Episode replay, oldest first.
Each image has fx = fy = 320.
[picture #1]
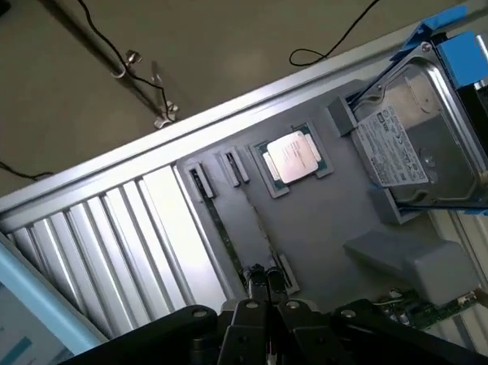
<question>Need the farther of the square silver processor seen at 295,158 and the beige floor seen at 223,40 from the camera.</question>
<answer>the beige floor</answer>
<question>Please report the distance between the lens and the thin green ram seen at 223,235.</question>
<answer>12.1 inches</answer>
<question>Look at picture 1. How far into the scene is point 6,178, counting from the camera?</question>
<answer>46.1 inches</answer>
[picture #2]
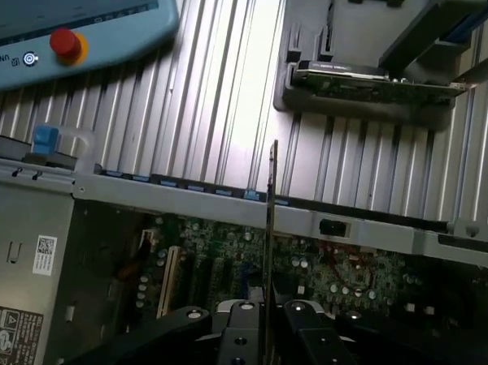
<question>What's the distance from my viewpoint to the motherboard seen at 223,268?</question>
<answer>13.7 inches</answer>
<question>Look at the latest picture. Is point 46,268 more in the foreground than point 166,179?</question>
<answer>yes</answer>
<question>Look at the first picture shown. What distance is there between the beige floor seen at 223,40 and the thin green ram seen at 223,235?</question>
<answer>42.8 inches</answer>
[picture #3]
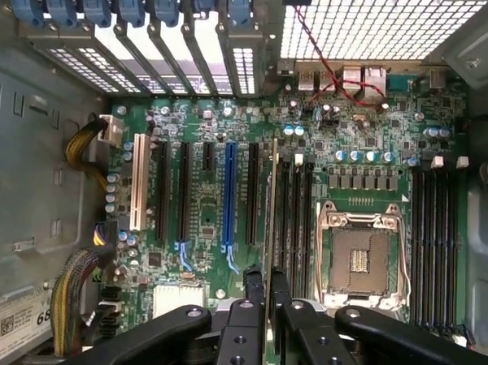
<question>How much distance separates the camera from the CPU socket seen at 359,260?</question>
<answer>10.9 inches</answer>
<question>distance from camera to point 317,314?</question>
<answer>4.2 inches</answer>
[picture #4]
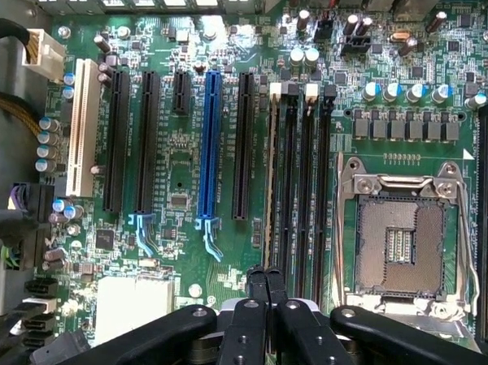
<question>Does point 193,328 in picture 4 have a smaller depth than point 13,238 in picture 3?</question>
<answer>yes</answer>
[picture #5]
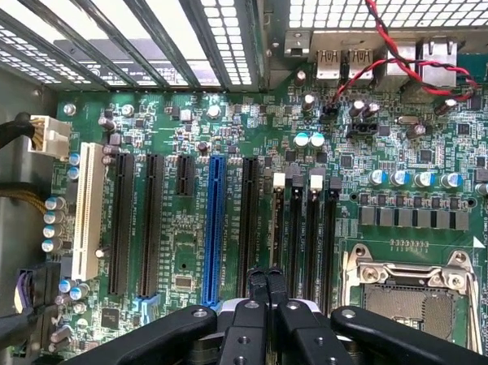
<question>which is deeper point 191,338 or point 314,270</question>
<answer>point 314,270</answer>
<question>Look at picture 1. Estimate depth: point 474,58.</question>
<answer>6.6 inches</answer>
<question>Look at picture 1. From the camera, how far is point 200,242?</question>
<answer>12.4 inches</answer>
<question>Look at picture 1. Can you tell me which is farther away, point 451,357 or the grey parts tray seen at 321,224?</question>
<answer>the grey parts tray seen at 321,224</answer>
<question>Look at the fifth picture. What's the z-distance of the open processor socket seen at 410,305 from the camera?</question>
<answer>7.2 inches</answer>
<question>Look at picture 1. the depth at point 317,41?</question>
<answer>48.3 inches</answer>
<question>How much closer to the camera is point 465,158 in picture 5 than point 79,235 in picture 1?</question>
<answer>5.0 inches</answer>
